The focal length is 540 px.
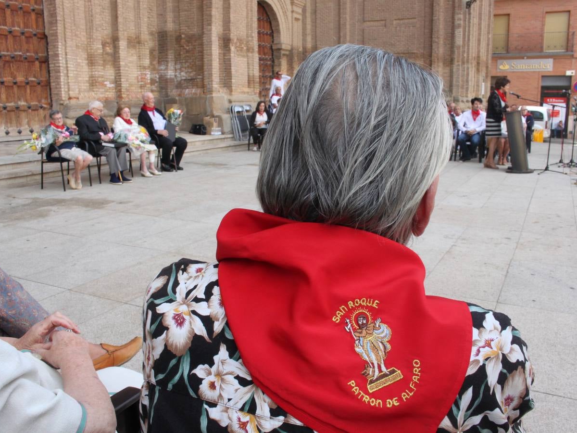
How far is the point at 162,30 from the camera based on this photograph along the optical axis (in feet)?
49.6

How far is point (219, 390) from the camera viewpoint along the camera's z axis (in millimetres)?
1008

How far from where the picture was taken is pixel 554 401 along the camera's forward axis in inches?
103

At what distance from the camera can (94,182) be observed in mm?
8996

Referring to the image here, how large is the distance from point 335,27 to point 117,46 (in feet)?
36.5

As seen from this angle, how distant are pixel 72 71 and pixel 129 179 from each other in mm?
4444

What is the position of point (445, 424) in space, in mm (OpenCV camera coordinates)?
(272, 359, 936)

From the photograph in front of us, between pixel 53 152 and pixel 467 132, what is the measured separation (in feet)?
30.3

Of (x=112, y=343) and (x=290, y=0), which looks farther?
(x=290, y=0)

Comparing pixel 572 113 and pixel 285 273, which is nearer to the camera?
pixel 285 273

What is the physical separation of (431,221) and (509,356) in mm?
5720

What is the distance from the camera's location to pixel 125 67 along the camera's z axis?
13113mm

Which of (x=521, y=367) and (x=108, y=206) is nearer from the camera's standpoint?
(x=521, y=367)

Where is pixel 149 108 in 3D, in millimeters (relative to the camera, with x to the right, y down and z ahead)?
(-2572, -1993, 10091)

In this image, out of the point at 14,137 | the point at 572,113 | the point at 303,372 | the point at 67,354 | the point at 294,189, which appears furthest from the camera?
the point at 572,113

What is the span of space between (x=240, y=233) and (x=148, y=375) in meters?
0.35

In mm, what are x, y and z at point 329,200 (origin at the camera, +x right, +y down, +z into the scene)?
(78, -31, 1045)

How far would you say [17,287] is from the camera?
7.86 feet

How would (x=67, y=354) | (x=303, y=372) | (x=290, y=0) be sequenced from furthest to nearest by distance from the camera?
(x=290, y=0) > (x=67, y=354) > (x=303, y=372)

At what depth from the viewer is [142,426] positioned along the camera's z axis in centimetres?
120

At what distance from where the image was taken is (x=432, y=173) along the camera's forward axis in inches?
42.6

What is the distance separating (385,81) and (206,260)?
12.5 feet

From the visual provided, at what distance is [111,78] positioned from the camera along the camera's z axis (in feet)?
42.6
